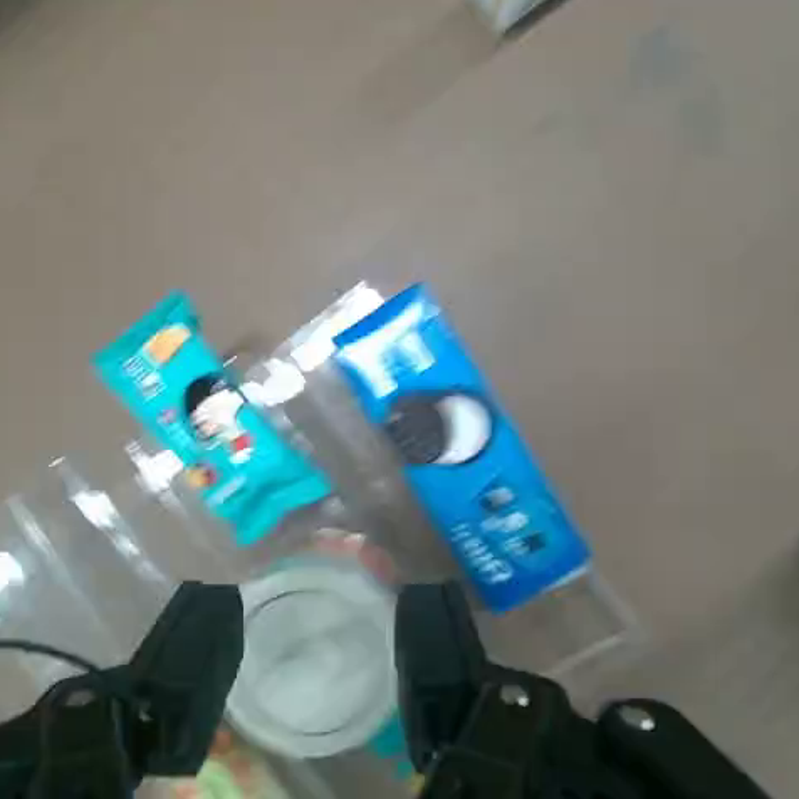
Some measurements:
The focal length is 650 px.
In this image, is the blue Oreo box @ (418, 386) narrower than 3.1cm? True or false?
False.
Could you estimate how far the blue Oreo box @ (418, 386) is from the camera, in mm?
Roughly 346mm.
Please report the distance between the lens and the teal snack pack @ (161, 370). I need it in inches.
About 12.3in.
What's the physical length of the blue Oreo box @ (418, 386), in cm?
Best guess, 17.3cm.
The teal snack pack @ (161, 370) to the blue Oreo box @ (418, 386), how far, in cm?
Around 13.1cm, point to point.
